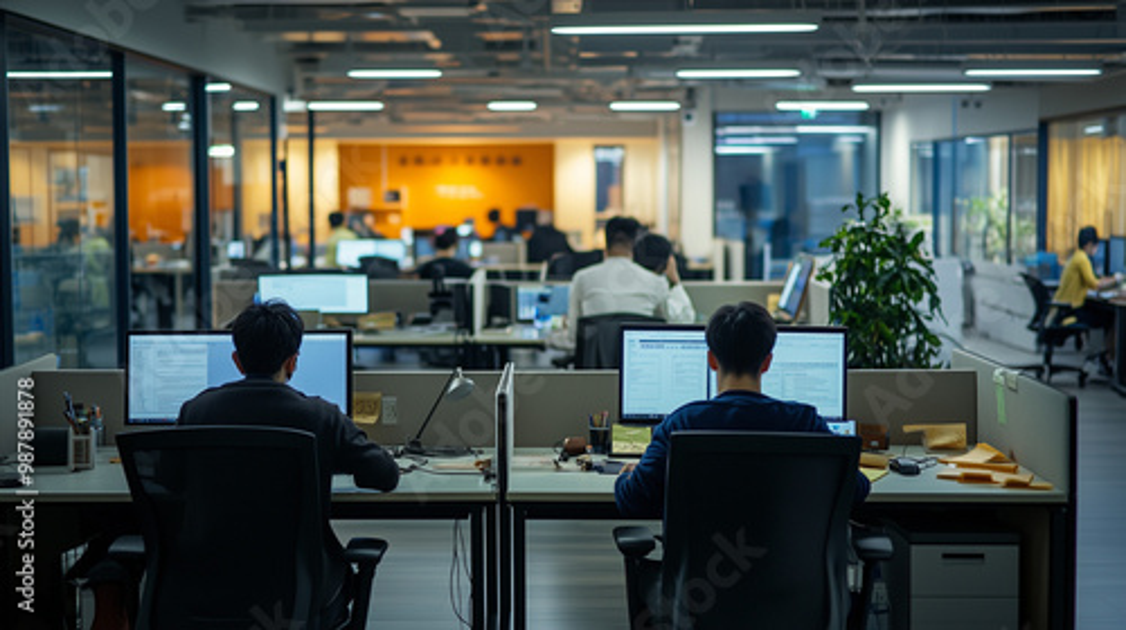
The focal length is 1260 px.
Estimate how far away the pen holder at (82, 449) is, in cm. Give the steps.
Edge pixels: (82, 434), (82, 471)
Real span ≈ 11.6 cm
Apparent span = 471 − 434 = 37 px
Distance from the camera = focal length × real span / apparent span = 1260 × 11.6 / 37 = 395.0 cm
